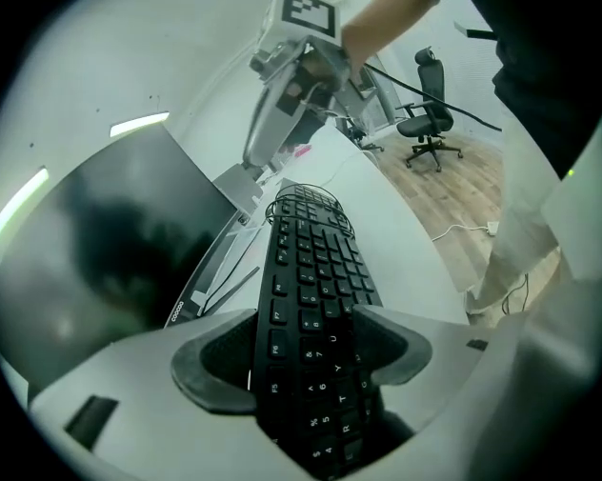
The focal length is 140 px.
How far is point (430, 194) beyond point (243, 316) as seen from the camera, in inches?
39.1
What's the distance to the black keyboard at pixel (316, 272) from the camera position, in inches?
4.8
What's the range from the camera to point (407, 287), in inches?
5.2
Which one is less deep in the scene, point (357, 241) or point (424, 172)?
point (357, 241)
